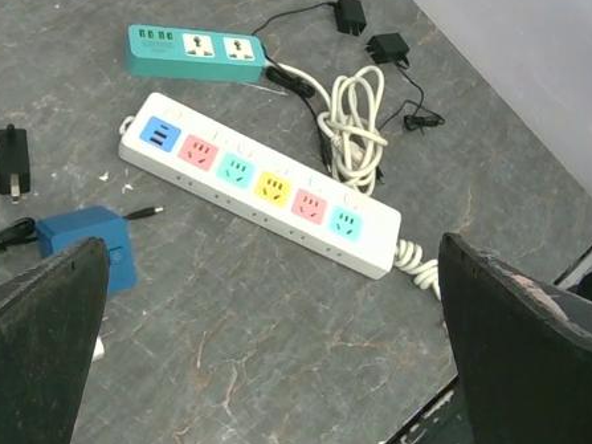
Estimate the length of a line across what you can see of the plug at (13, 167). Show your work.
True size ~ 6.8 cm
Edges: (11, 125), (15, 201)
Size in the image = sqrt((15 - 11)**2 + (201 - 125)**2) = 76 px
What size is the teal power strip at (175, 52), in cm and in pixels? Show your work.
True size ~ 15.9 cm
Edges: (126, 49), (263, 58)
Size in the image = sqrt((263 - 126)**2 + (58 - 49)**2) = 137 px
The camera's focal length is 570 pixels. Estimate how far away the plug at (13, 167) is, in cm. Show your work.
Depth = focal length * true size / size in the image = 570 * 6.8 / 76 = 51.0 cm
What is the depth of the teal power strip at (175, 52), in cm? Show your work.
Depth = focal length * true size / size in the image = 570 * 15.9 / 137 = 66.2 cm
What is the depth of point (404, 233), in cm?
65.6
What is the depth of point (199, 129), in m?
0.591
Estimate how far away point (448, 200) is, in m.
0.709
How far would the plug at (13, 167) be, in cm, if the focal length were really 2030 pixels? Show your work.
Depth = focal length * true size / size in the image = 2030 * 6.8 / 76 = 181.6 cm
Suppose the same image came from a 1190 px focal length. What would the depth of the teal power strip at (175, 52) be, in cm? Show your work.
Depth = focal length * true size / size in the image = 1190 * 15.9 / 137 = 138.1 cm
